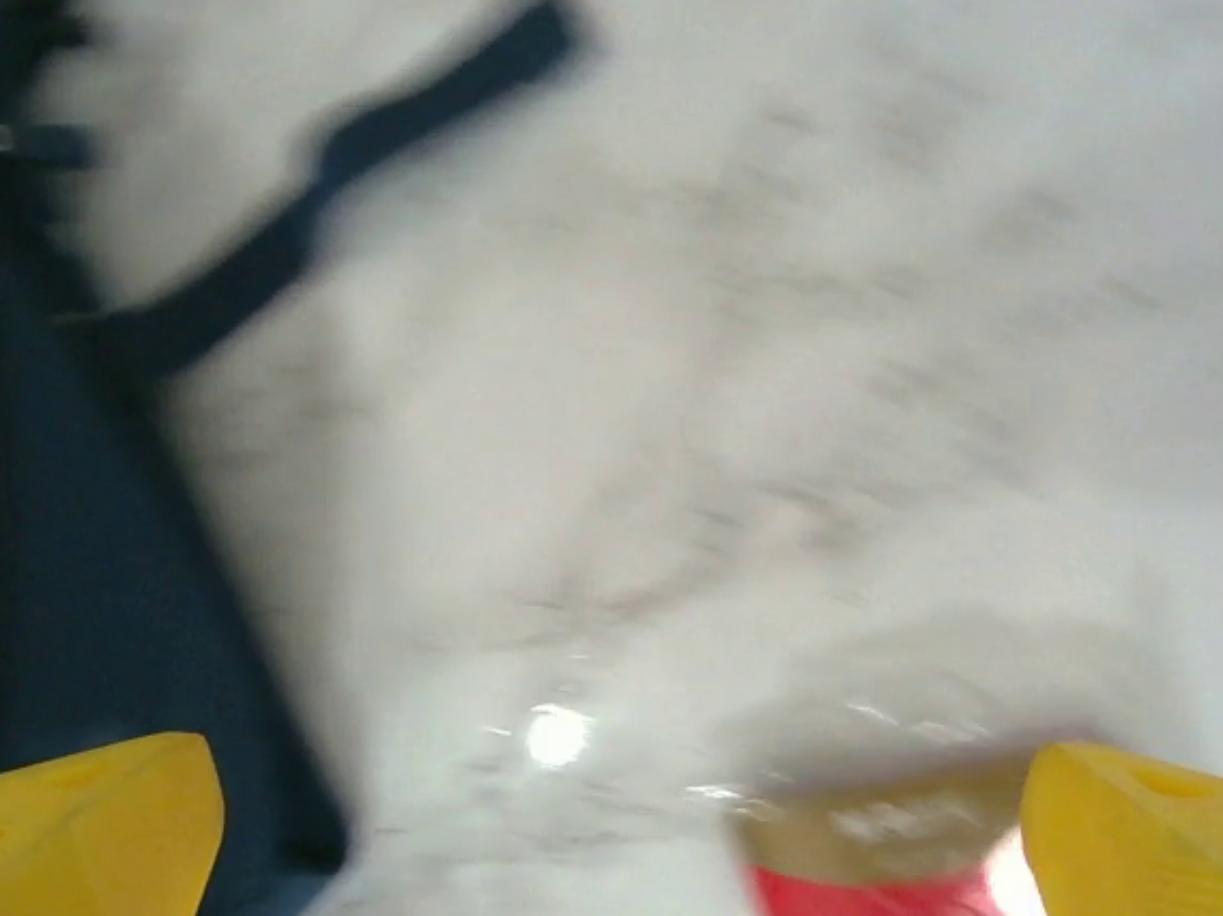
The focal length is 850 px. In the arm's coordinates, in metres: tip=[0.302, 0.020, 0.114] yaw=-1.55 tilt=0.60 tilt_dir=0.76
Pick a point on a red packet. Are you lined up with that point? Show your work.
Red packet: at (899, 914)
Where the gripper would land if lowered straight down: (818, 626)
Offset right in the picture ≈ 0.018 m
Offset up in the picture ≈ -0.056 m
Picture right, in the arm's axes = (cos(yaw), sin(yaw)) = (cos(-1.55), sin(-1.55)) = (0.021, -1.000)
Picture up, in the arm's axes = (-sin(yaw), cos(yaw)) = (1.000, 0.021)
Move = offset right × picture right + offset up × picture up = 0.018 × (0.021, -1.000) + (-0.056) × (1.000, 0.021) = (-0.056, -0.019) m
Target = tip + move = (0.302, 0.020) + (-0.056, -0.019) = (0.246, 0.001) m
Length of the move = √((-0.056)² + (-0.019)²) = 0.059 m
Lined up (within 0.02 m)? 0.059 ≥ 0.02, so no
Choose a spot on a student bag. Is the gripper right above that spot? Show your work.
Student bag: at (24, 493)
Where the gripper would land if lowered straight down: (818, 626)
Offset right in the picture ≈ -0.178 m
Offset up in the picture ≈ 0.028 m
Picture right, in the arm's axes = (cos(yaw), sin(yaw)) = (cos(-1.55), sin(-1.55)) = (0.021, -1.000)
Picture up, in the arm's axes = (-sin(yaw), cos(yaw)) = (1.000, 0.021)
Move = offset right × picture right + offset up × picture up = -0.178 × (0.021, -1.000) + 0.028 × (1.000, 0.021) = (0.024, 0.179) m
Target = tip + move = (0.302, 0.020) + (0.024, 0.179) = (0.326, 0.199) m
Length of the move = √(0.024² + 0.179²) = 0.181 m
Lined up (within 0.02 m)? 0.181 ≥ 0.02, so no
